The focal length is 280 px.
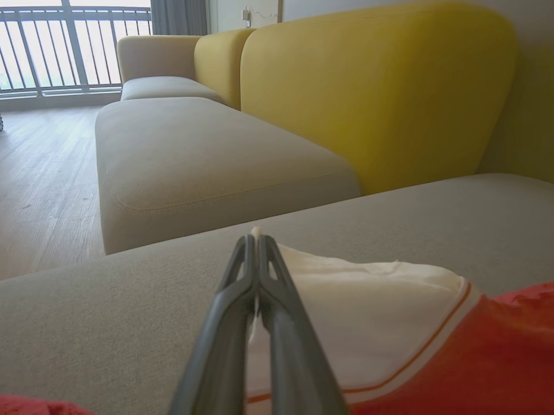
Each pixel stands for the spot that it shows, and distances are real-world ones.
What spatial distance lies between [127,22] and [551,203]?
11.987 feet

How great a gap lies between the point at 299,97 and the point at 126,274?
32.95 inches

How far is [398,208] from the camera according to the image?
1.318 ft

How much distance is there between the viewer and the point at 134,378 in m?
0.181

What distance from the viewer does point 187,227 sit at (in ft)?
1.607

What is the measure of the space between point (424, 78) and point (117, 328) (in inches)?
26.46

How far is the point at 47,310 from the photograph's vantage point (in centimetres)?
23.1

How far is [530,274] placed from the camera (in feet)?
0.944

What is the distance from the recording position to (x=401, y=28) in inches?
23.09

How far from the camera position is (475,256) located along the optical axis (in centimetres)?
30.8

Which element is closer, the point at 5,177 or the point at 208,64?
the point at 5,177

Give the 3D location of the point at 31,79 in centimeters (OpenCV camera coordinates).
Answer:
(-249.9, -131.2, 257.2)

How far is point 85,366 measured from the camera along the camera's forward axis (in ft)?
0.613

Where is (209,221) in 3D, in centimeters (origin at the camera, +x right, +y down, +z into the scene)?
(-12.3, 2.5, 50.8)

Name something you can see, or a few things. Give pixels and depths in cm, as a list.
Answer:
- yellow backrest (376,87): 65.3 cm

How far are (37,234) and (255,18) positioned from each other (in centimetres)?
186.4

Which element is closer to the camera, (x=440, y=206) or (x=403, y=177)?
(x=440, y=206)

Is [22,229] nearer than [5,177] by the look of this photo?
Yes
